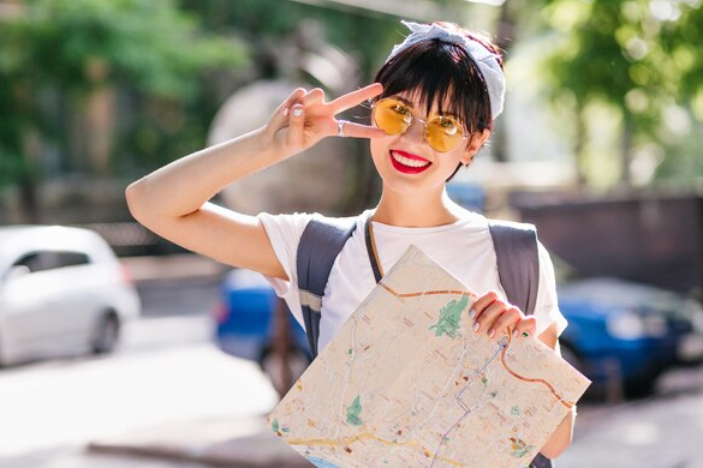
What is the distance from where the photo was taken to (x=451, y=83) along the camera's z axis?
239cm

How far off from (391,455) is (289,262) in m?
0.47

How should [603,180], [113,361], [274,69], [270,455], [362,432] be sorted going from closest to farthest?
1. [362,432]
2. [270,455]
3. [274,69]
4. [113,361]
5. [603,180]

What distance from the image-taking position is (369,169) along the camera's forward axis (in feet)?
29.6

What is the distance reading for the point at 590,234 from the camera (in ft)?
50.8

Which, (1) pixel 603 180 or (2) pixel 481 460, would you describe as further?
(1) pixel 603 180

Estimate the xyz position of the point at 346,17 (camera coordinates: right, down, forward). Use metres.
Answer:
(-0.12, -5.63, 33.22)

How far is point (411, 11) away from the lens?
65.1 ft

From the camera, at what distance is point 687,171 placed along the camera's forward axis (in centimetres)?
4188

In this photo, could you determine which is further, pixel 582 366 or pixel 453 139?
pixel 582 366

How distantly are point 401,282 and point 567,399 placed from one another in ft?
1.16

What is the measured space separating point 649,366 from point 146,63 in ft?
50.9

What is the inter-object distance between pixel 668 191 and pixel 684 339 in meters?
5.54

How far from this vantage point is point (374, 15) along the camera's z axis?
30.4m

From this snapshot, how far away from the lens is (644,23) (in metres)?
13.4

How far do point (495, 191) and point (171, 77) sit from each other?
11035 millimetres

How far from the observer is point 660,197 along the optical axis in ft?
52.1

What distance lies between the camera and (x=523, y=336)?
2217mm

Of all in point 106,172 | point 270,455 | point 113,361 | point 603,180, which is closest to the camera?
point 270,455

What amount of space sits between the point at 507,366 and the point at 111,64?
23129mm

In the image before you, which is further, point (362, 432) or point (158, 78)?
point (158, 78)

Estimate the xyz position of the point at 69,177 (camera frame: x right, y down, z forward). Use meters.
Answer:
(-7.02, -1.42, 31.85)

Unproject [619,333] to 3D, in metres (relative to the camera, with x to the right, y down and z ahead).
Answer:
(2.32, 0.86, 11.05)
